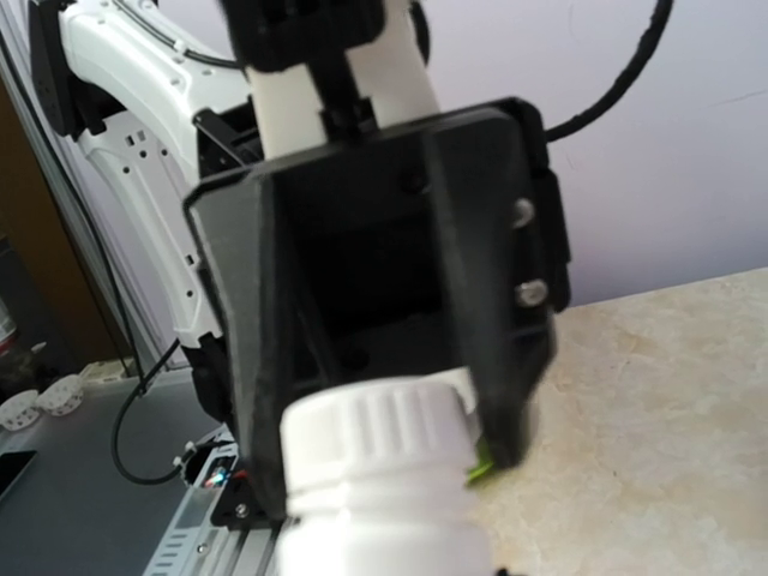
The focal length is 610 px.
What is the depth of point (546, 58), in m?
0.591
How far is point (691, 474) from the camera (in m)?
0.403
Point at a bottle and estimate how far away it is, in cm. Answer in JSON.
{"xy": [384, 505], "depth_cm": 7.7}
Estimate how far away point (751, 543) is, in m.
0.335
